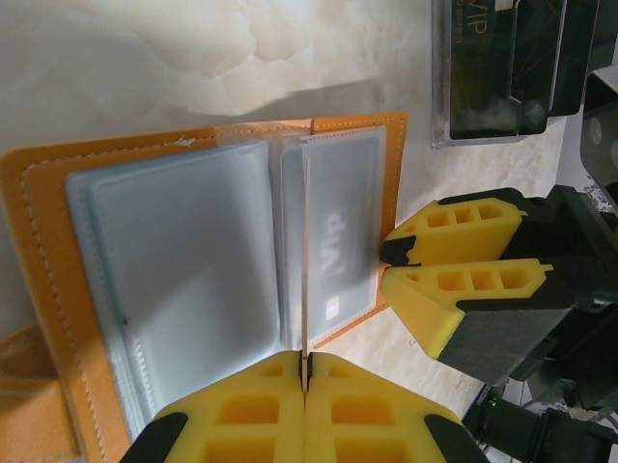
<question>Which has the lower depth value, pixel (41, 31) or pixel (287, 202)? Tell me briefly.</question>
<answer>Pixel (41, 31), by the look of it.</answer>
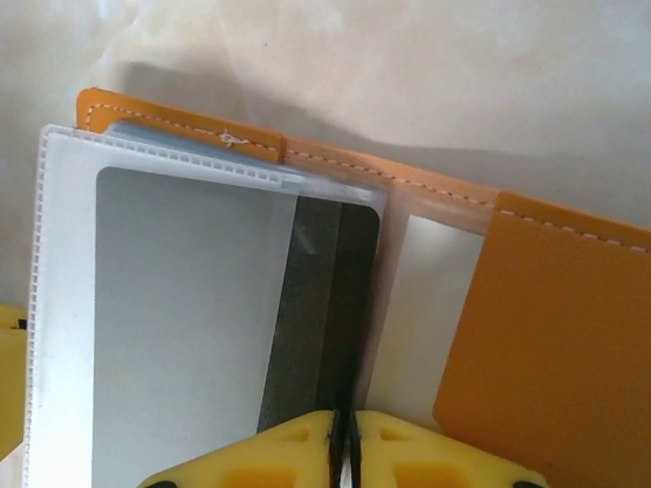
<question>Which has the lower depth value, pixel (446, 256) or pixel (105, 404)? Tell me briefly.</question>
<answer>Pixel (446, 256), by the look of it.</answer>
